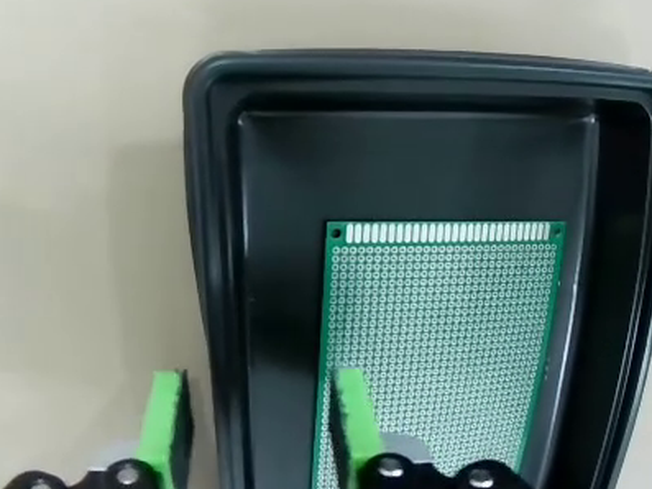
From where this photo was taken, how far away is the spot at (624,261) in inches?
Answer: 6.7 in
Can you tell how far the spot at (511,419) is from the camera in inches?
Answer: 7.9 in
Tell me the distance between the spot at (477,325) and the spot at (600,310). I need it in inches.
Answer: 1.7 in
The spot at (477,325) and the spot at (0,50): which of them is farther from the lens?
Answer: the spot at (477,325)
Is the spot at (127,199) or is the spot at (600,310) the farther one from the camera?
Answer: the spot at (600,310)
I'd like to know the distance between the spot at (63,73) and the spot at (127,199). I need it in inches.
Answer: 1.5 in
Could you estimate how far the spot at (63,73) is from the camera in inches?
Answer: 5.6 in
